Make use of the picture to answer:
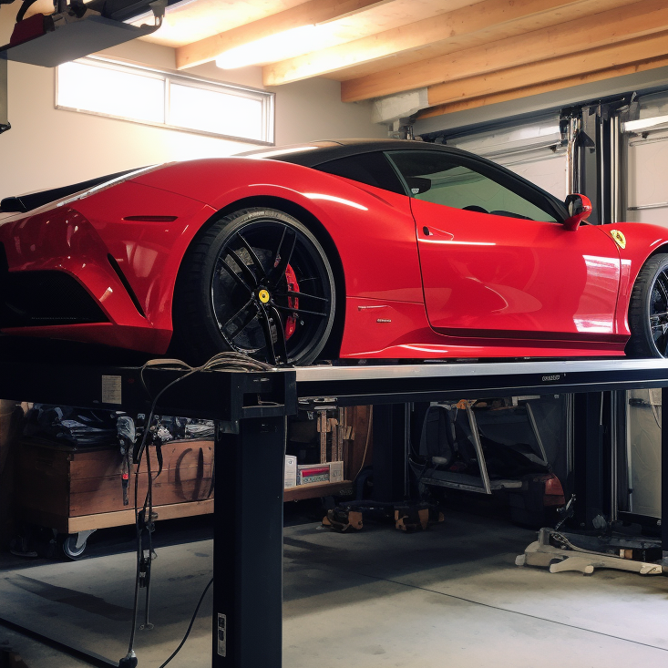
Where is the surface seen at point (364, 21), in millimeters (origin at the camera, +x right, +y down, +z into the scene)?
(218, -2171, 6273)

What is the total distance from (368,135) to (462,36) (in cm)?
214

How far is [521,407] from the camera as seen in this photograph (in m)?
7.16

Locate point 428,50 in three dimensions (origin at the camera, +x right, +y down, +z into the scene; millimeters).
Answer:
(751, -2237, 7104)

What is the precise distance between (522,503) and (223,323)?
4283 mm

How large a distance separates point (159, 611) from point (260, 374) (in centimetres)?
227

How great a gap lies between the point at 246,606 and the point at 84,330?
3.47ft

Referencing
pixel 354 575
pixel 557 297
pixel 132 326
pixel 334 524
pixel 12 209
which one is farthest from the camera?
pixel 334 524

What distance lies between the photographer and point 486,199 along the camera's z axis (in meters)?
8.18

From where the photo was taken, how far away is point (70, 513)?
18.0 ft

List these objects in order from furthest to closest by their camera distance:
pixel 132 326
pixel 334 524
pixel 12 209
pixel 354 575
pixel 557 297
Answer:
pixel 334 524
pixel 354 575
pixel 557 297
pixel 12 209
pixel 132 326

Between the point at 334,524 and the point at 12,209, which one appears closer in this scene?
the point at 12,209

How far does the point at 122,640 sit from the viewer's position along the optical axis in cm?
404

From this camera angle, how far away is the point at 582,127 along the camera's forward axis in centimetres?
712

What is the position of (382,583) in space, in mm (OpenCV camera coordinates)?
(278, 1437, 5057)

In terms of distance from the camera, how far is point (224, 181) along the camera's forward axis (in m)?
3.10

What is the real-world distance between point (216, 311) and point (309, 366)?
14.9 inches

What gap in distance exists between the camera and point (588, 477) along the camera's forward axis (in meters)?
6.27

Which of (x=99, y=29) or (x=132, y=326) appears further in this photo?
(x=99, y=29)

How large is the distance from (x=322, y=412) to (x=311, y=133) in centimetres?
262

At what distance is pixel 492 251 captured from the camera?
13.1ft

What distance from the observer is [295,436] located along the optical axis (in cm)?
725

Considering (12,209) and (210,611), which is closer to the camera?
(12,209)
